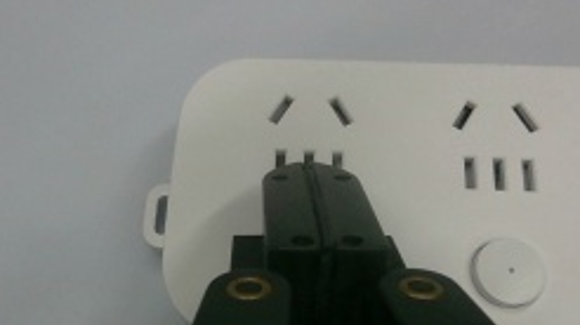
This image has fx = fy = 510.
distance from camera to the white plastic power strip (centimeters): 11
